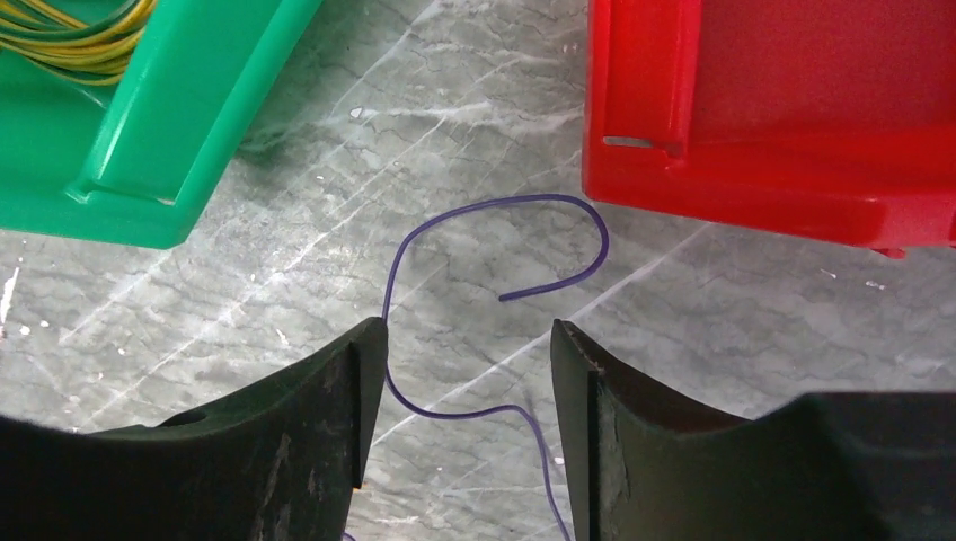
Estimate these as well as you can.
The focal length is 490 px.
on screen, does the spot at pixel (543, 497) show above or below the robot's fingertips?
Below
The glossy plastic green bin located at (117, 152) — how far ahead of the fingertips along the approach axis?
Approximately 13 millimeters
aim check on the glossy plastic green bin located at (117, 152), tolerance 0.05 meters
No
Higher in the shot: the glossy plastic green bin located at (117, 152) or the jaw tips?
The glossy plastic green bin located at (117, 152)
